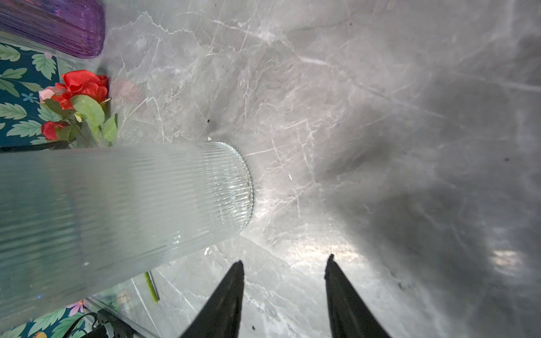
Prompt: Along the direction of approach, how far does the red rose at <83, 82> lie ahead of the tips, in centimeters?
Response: 28.1 centimeters

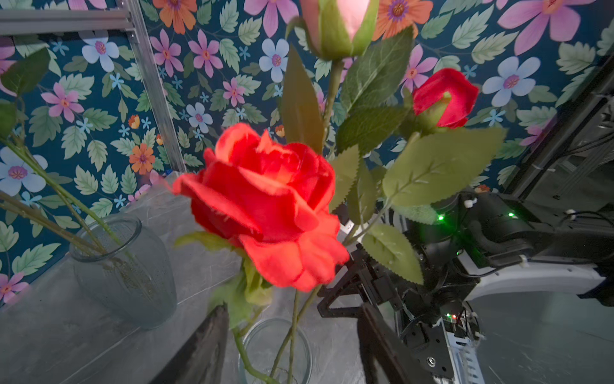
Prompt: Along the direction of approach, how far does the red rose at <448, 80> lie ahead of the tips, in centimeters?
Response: 15.2 centimeters

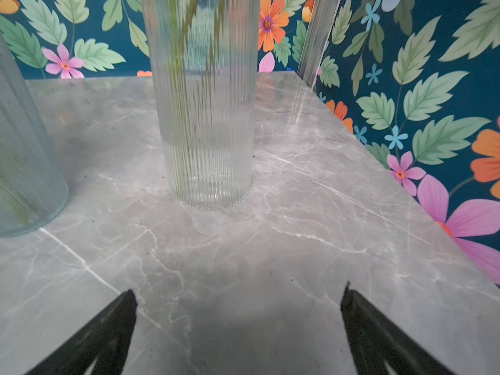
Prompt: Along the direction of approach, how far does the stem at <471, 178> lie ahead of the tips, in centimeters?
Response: 14.5 centimeters

